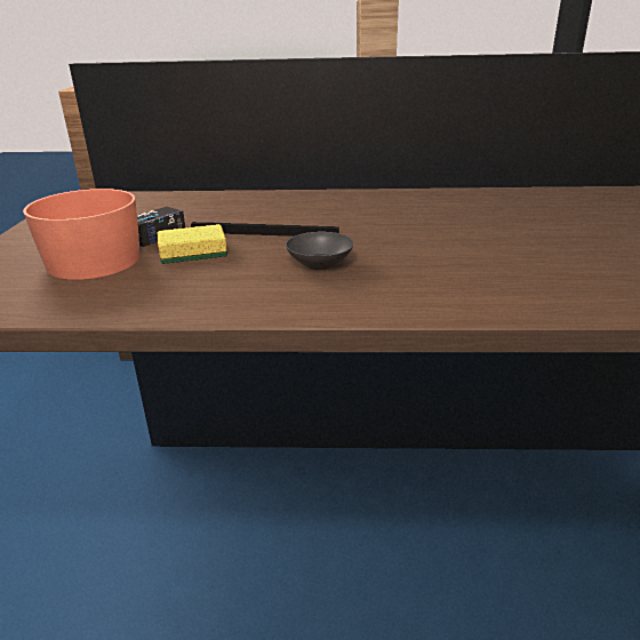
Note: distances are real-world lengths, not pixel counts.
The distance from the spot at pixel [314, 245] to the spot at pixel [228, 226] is 0.16 metres.
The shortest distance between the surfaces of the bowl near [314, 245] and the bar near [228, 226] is 0.06 metres.
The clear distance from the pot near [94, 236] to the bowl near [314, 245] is 0.20 metres.
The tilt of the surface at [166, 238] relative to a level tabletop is 1 deg.
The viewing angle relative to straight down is 61 deg.
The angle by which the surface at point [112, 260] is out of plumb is 7 deg.
